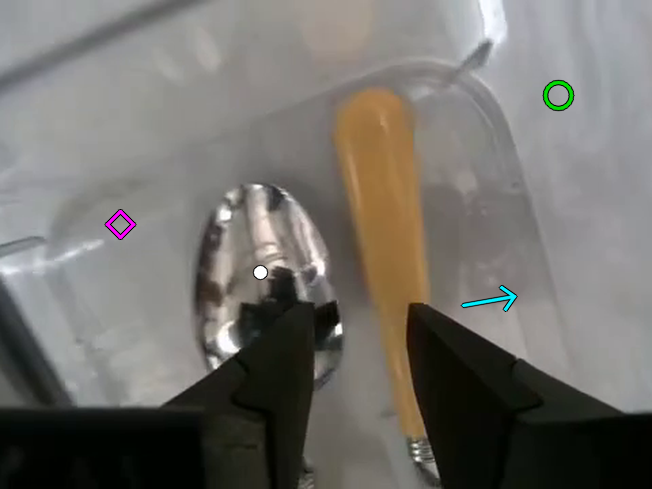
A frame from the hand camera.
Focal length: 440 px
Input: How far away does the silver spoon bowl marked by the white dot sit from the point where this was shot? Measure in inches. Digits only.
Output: 4.8
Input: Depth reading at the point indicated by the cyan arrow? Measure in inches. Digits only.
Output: 5.3
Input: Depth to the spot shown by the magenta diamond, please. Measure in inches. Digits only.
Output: 5.4
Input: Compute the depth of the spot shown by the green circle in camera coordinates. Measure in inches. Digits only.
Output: 4.7
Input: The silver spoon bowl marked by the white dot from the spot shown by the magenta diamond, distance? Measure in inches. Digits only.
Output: 2.0
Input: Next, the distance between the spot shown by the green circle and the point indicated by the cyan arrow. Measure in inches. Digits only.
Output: 2.3
